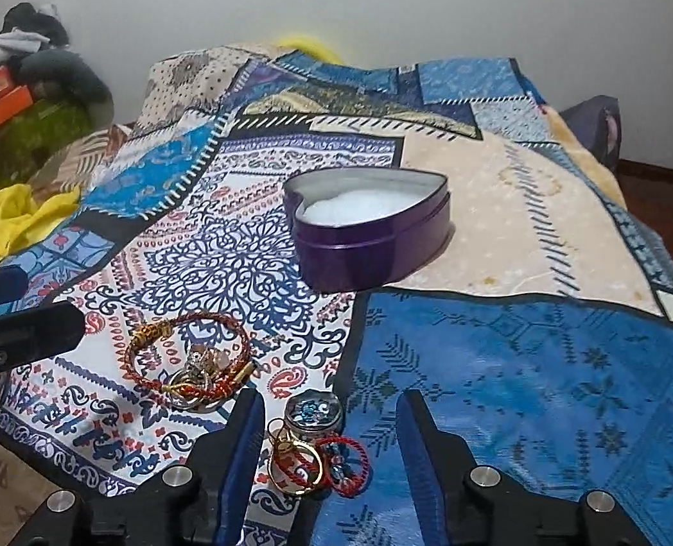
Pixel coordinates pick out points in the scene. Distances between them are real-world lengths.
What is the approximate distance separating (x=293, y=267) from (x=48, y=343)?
5.27 inches

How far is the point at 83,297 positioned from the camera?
18.6 cm

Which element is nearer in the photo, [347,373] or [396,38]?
[347,373]

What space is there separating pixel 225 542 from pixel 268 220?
0.759 feet

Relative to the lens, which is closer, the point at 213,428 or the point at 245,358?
the point at 213,428

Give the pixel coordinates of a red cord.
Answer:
(358,482)

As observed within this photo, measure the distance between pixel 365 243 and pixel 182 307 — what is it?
103 mm

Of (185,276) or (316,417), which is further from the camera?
(185,276)

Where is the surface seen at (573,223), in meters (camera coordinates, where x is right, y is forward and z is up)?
(0.157, 0.229, 0.035)

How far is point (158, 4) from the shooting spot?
119.7cm

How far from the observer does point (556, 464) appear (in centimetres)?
10.8

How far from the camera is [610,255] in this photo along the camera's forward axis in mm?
200

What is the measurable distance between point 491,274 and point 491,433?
0.094m

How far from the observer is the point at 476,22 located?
1152 mm

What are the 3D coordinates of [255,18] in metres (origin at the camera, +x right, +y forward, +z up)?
(-0.289, 1.243, 0.960)

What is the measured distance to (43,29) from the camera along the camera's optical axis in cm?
112.6

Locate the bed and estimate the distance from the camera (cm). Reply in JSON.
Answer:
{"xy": [531, 367], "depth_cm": 13.9}

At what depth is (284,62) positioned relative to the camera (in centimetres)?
72.1

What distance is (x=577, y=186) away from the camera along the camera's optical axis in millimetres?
272
